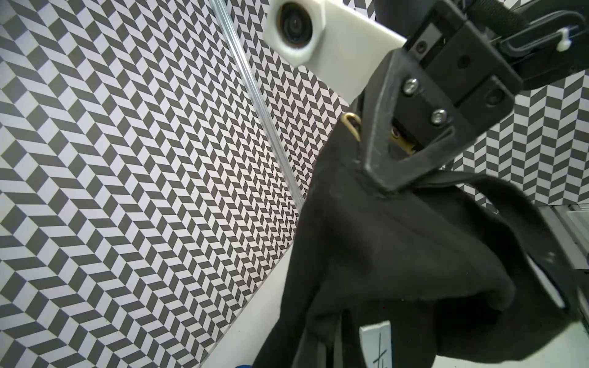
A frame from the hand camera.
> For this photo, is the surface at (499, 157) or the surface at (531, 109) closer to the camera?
The surface at (531, 109), it seems.
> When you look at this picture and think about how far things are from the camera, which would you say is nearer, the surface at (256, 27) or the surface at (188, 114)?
The surface at (188, 114) is nearer the lens.
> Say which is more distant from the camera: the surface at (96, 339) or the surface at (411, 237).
It's the surface at (96, 339).
